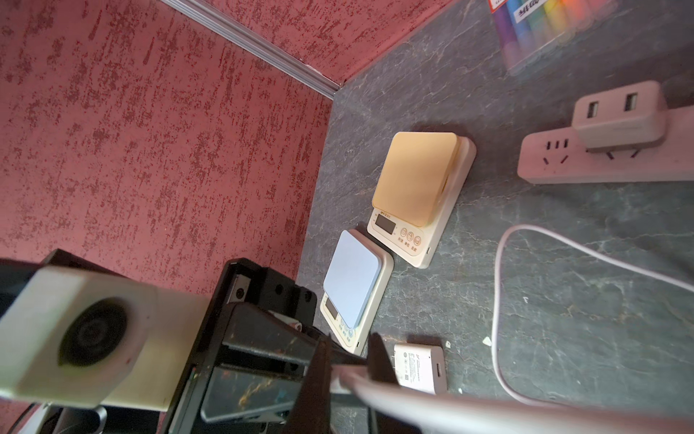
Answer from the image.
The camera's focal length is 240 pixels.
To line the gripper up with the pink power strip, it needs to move 19.6 cm right.
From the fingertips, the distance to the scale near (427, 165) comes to 29.3 cm.
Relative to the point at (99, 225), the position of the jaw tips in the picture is lower.
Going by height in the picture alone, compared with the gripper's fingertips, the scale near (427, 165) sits higher.
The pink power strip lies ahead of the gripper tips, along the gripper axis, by 16.1 cm.
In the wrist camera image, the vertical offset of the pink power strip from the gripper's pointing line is 2.7 cm up.
